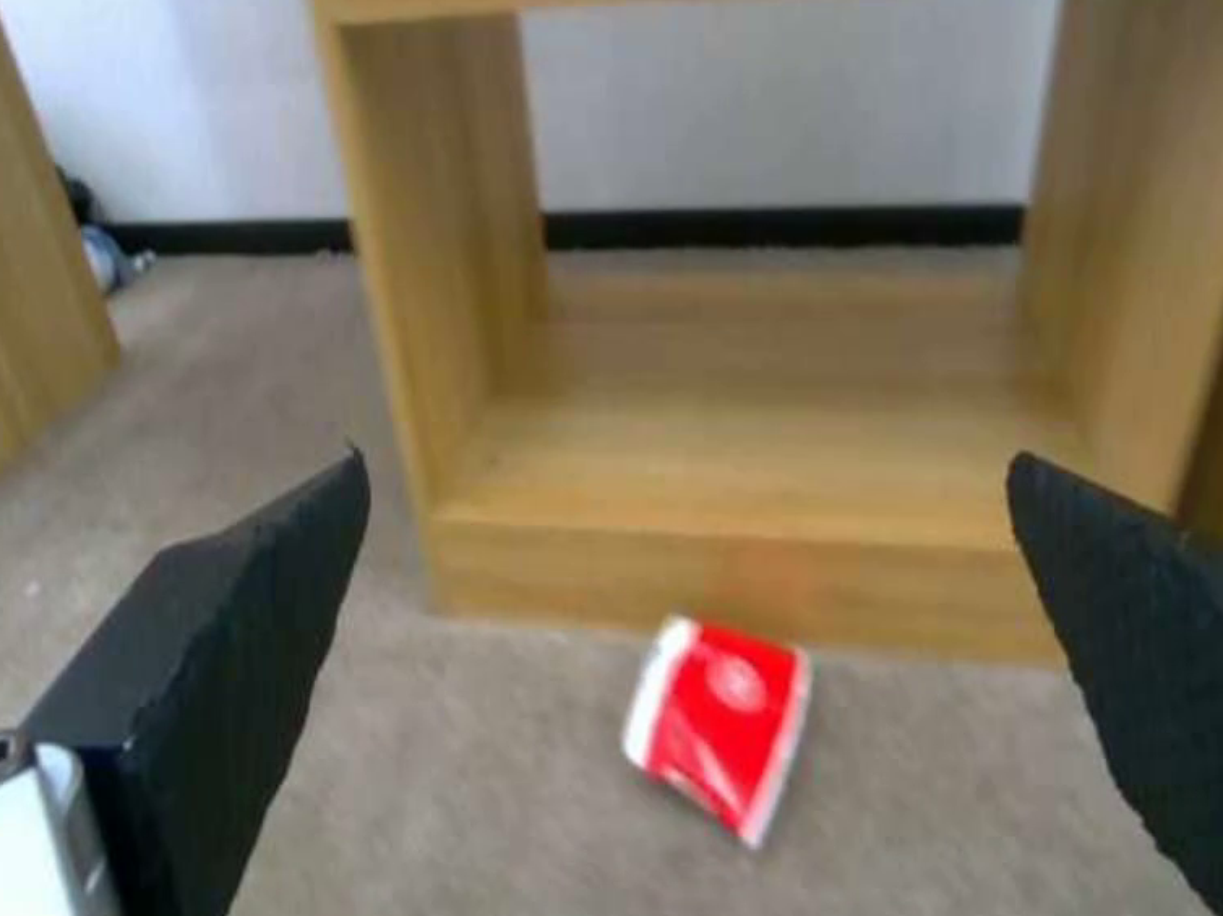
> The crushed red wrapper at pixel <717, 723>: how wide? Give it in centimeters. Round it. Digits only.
13
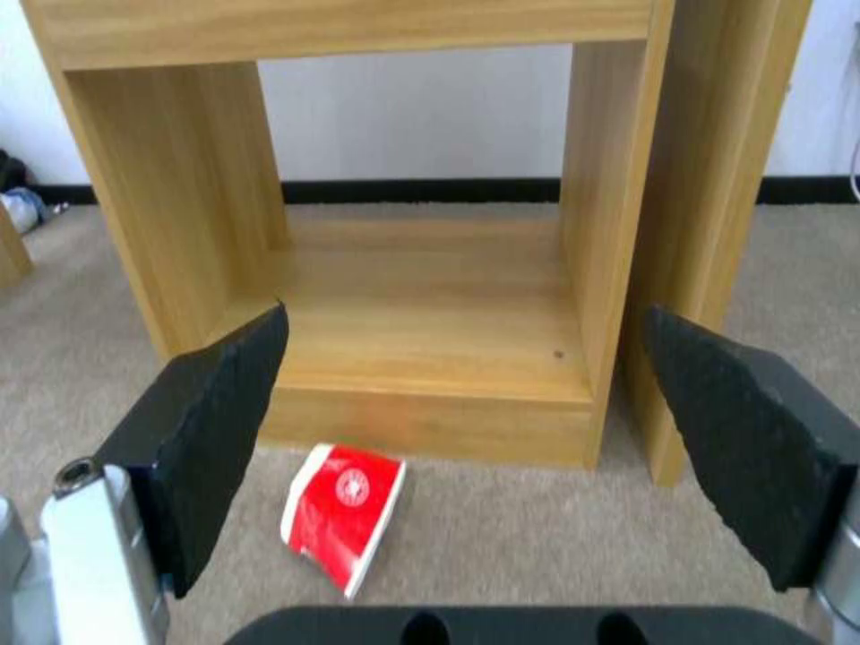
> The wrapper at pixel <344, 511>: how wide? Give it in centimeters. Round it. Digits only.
12
